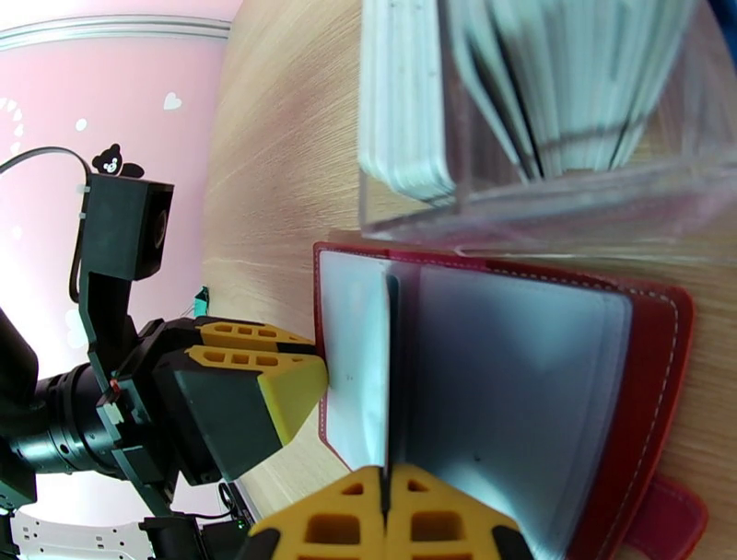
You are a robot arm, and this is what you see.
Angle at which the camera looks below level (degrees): 32
